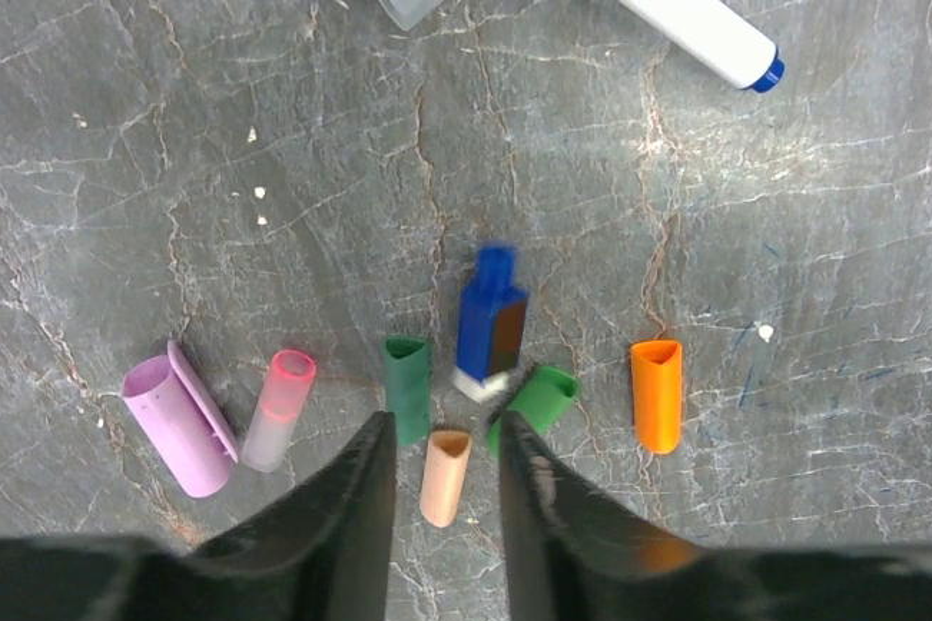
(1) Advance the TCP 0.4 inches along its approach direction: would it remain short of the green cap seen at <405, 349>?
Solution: yep
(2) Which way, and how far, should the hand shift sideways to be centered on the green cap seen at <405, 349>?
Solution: left: 0.4 inches
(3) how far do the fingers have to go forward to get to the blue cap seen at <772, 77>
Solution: ~1.4 inches
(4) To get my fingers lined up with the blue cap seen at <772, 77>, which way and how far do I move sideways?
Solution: right: 2.5 inches
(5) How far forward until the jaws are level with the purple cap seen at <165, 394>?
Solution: ~0.6 inches
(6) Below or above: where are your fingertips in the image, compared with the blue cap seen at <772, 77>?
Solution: below
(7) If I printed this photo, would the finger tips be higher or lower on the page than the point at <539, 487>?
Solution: higher
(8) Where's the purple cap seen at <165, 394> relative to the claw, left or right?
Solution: left
